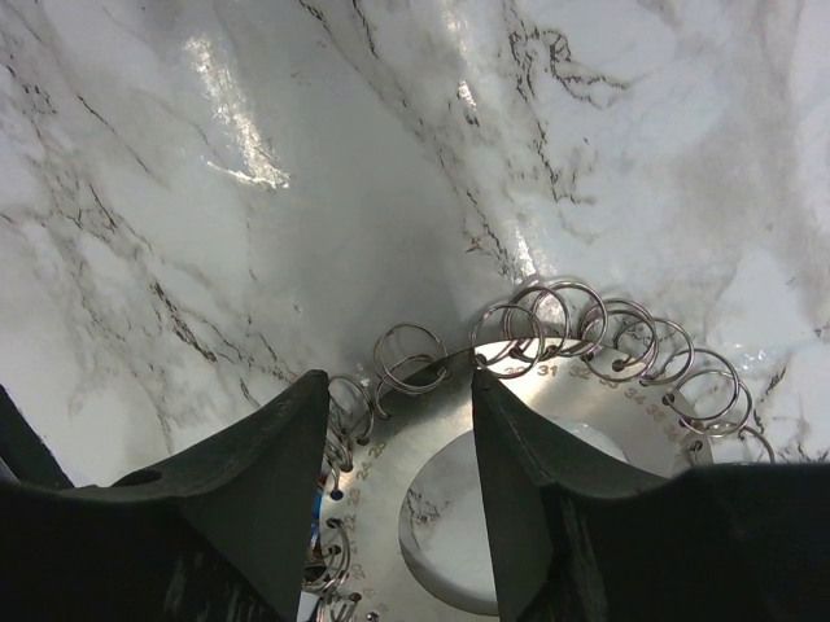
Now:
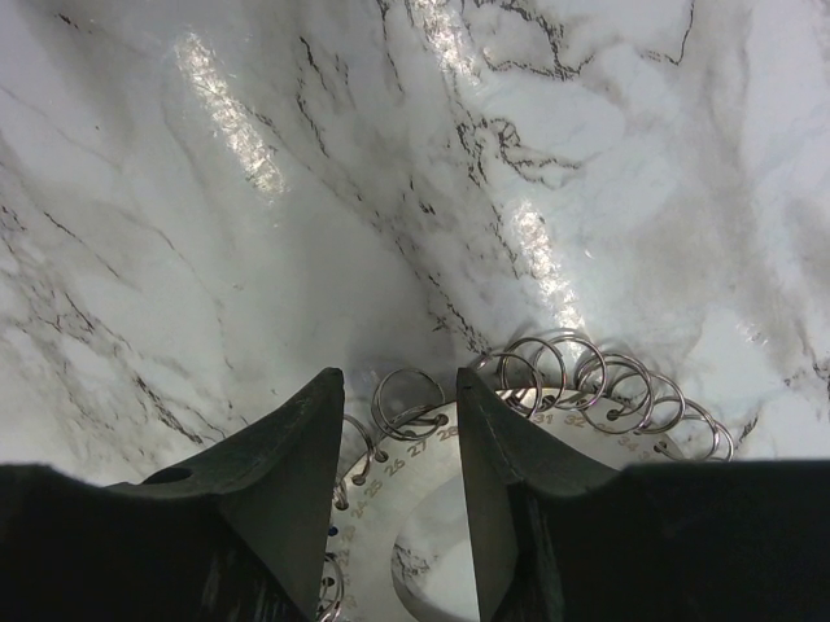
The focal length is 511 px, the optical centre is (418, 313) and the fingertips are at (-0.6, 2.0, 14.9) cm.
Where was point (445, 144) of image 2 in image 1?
[496, 53]
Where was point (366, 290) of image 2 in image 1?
[402, 203]
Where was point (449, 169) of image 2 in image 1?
[497, 79]
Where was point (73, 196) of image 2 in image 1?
[110, 80]
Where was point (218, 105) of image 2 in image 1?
out of view
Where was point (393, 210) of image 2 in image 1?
[437, 119]
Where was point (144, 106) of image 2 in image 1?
out of view
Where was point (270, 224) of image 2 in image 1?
[310, 126]
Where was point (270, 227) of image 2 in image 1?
[310, 129]
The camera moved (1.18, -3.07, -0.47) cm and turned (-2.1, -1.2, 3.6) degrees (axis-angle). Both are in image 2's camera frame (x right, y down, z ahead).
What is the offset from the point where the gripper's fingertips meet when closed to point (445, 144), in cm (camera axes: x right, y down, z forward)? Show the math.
In image 1: (496, 53)
Lens distortion: small
With the camera's turn undone = (496, 53) rotated by (2.1, 1.2, -3.6) degrees = (491, 23)
Parallax in y = 23 - 144 = -121 px
Pixels from centre = 23 - 313 = -290 px
Depth = (focal length * move down - pixels from centre * move ahead) / parallax = (511 * (-3.07) - (-290) * (-0.47)) / (-121) = (-1568.77 - 136.3) / (-121) = -1705.07 / (-121) = 14.1 cm
Right of the camera = (x - centre x) * depth / focal length = (445 - 418) * 14.1 / 511 = 0.7 cm
Down from the camera = (y - centre y) * depth / focal length = (144 - 313) * 14.1 / 511 = -4.7 cm
Offset = (right, down, depth) - fingertips = (0.7, -4.7, 14.1) - (-0.6, 2.0, 14.9) = (1.3, -6.7, -0.8) cm
Between the fingers? no
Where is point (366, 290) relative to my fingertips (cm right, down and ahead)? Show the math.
In image 1: (402, 203)
Lens distortion: small
With the camera's turn undone = (402, 203) rotated by (2.1, 1.2, -3.6) degrees = (405, 184)
Parallax in y = 184 - 290 = -106 px
Pixels from centre = 184 - 313 = -129 px
Depth = (focal length * move down - pixels from centre * move ahead) / parallax = (511 * (-3.07) - (-129) * (-0.47)) / (-106) = (-1568.77 - 60.63) / (-106) = -1629.4 / (-106) = 15.4 cm
Right of the camera = (x - centre x) * depth / focal length = (366 - 418) * 15.4 / 511 = -1.6 cm
Down from the camera = (y - centre y) * depth / focal length = (290 - 313) * 15.4 / 511 = -0.7 cm
Offset = (right, down, depth) - fingertips = (-1.6, -0.7, 15.4) - (-0.6, 2.0, 14.9) = (-1.0, -2.7, 0.5) cm
Between the fingers? no
